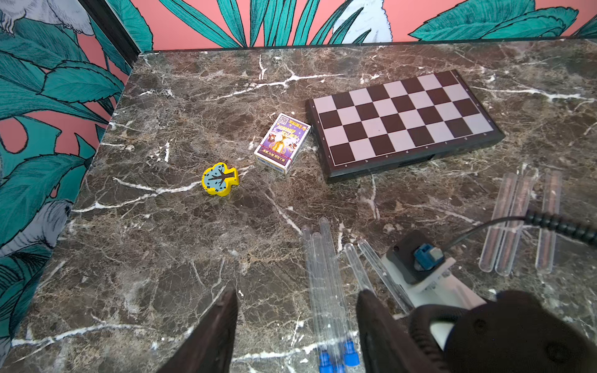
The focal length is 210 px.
How long is the chessboard near (405, 122) in reality? Tell me briefly.

27.8 centimetres.

Give me the range from the camera to the chessboard near (405, 122). Tell me briefly.

I'd say 33.6 centimetres.

Give me the direct distance from the stoppered test tube near (513, 232) to the chessboard near (405, 122). Tell me briefly.

Best guess: 20.5 centimetres.

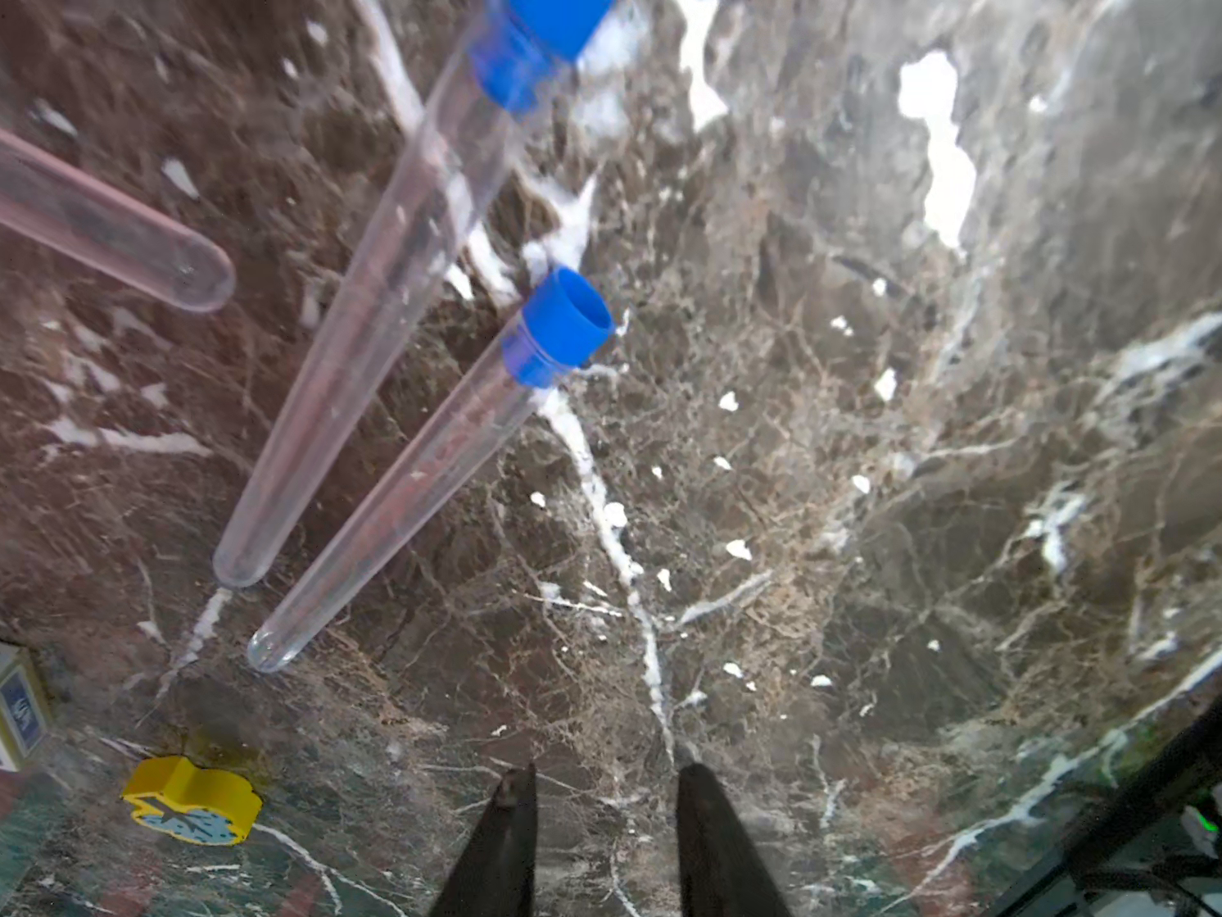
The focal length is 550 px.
How long is the blue stopper near (562, 325) in reality? Tell me briefly.

2.4 centimetres.

Give me the range from the camera to the tube near (524, 38). Tell me briefly.

I'd say 8.6 centimetres.

Give me the direct distance from the blue stopper near (562, 325) to the tube near (524, 38). Tell me briefly.

Best guess: 4.2 centimetres.

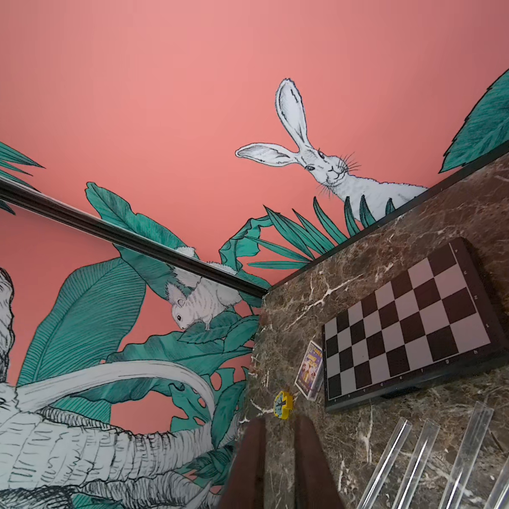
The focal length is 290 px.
Give me the range from the camera to the test tube near (481, 416). Tell me briefly.

I'd say 29.4 centimetres.

Give me the direct distance from the chessboard near (419, 334) to the test tube near (481, 416). Tell me briefly.

Best guess: 9.6 centimetres.

